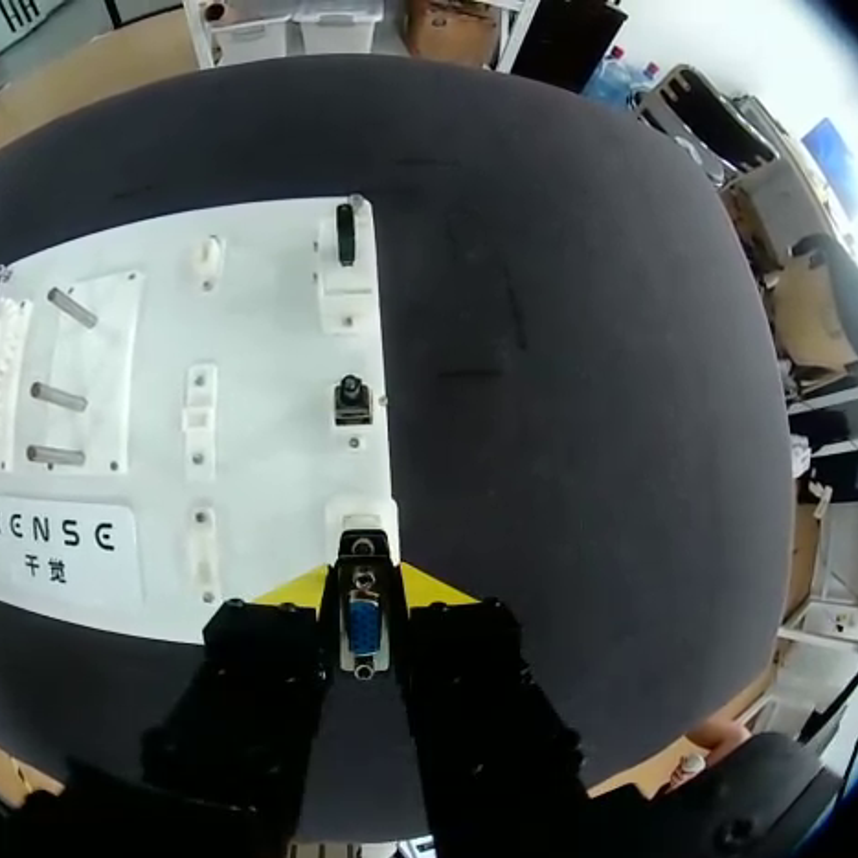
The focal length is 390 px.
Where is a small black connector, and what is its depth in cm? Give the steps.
Pixel: (351, 399)
Opposite edges: (353, 375), (353, 425)
Apparent size = 425 − 375 = 50 px
Physical size ≈ 2.2 cm
Depth = focal length × physical size / apparent size = 390 × 2.2 / 50 = 17.2 cm
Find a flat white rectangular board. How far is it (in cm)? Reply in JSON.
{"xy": [274, 313], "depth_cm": 19.3}
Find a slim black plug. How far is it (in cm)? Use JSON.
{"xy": [344, 232], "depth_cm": 15.7}
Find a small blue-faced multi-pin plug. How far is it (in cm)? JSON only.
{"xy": [362, 623], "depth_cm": 9.7}
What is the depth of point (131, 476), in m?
0.17
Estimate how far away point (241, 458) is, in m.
0.18
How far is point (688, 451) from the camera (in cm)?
22.3
